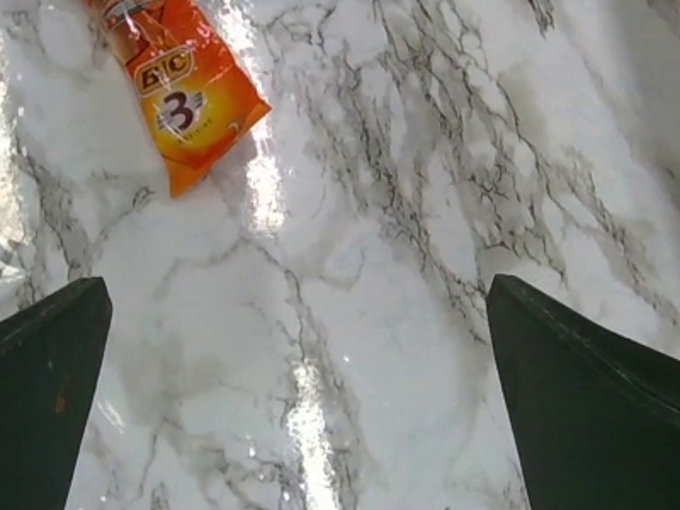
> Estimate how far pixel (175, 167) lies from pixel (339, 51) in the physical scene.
About 12.0 centimetres.
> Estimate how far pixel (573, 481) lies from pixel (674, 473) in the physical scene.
About 3.2 centimetres.
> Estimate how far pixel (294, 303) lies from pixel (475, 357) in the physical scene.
About 10.5 centimetres.
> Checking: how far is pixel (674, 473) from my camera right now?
About 7.4 centimetres.
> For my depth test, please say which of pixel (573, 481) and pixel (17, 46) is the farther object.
Pixel (17, 46).
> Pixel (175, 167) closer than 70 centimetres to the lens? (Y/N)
Y.
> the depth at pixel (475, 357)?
About 37.9 centimetres.
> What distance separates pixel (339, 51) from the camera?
About 38.4 centimetres.
